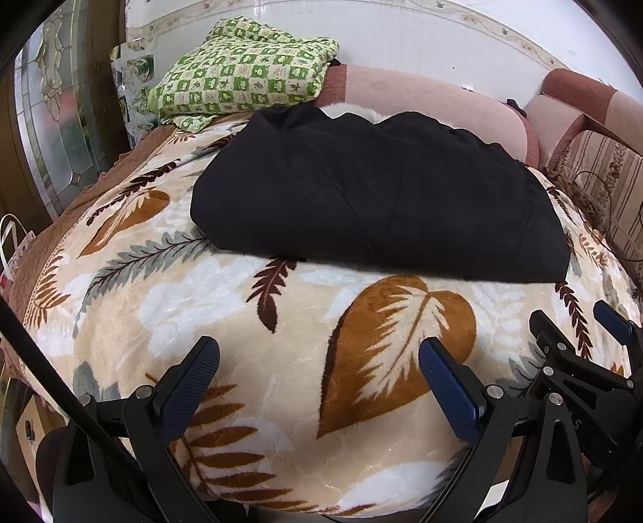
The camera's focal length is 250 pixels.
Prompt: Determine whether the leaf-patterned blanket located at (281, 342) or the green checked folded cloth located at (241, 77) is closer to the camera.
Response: the leaf-patterned blanket

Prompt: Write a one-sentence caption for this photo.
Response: Two black grippers reach toward a leaf-patterned bedspread with a black fabric bundle and a green checked cloth on it.

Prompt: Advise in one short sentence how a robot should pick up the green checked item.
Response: Pinch a loose fold of the fabric gently and lift it slowly so it doesn't drag the bedding along.

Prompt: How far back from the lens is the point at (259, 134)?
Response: 22.8cm

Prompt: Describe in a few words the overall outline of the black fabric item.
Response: Long, rounded mound

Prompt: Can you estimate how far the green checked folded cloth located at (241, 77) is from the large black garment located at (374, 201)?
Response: 55.6cm

